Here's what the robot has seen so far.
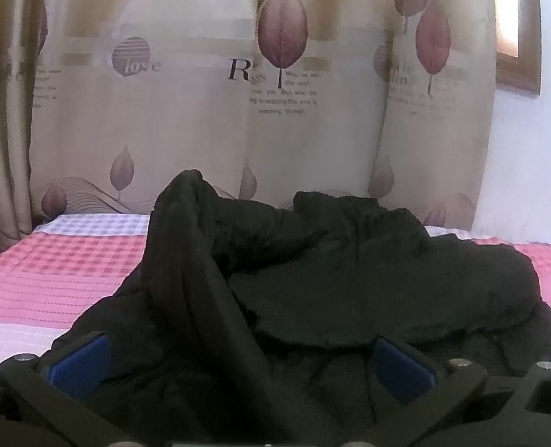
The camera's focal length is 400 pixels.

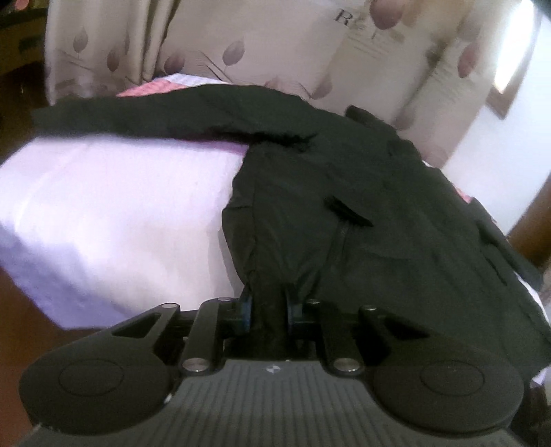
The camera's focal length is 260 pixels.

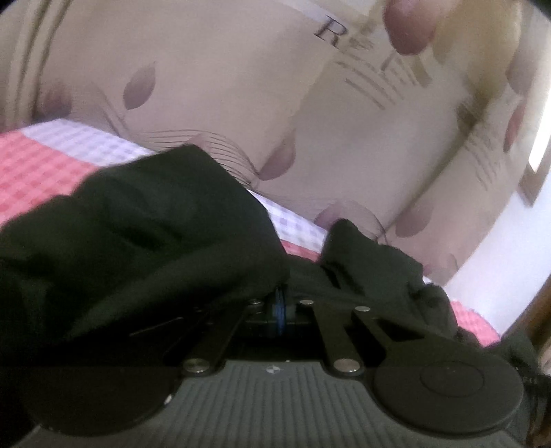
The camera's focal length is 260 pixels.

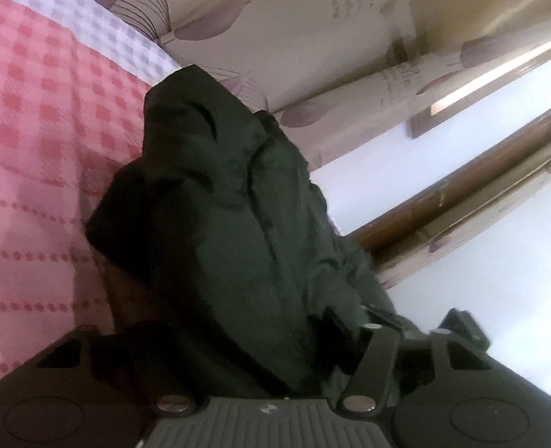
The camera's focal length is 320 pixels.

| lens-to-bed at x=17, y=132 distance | 10 centimetres |
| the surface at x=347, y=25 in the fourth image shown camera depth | 37 centimetres |
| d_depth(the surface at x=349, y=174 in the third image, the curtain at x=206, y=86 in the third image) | 5 centimetres |
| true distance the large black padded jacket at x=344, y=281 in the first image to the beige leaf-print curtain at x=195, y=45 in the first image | 51 centimetres |
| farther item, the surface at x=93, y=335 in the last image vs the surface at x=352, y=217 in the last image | the surface at x=352, y=217 in the last image |
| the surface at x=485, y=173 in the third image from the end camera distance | 70 centimetres |
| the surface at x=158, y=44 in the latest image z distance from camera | 31 centimetres |
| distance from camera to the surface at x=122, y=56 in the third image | 27 centimetres |
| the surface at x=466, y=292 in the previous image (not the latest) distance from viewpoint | 52 centimetres |
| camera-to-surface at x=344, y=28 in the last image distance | 38 centimetres |
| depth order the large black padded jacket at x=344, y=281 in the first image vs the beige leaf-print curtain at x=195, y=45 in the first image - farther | the beige leaf-print curtain |
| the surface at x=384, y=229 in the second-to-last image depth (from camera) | 43 centimetres |
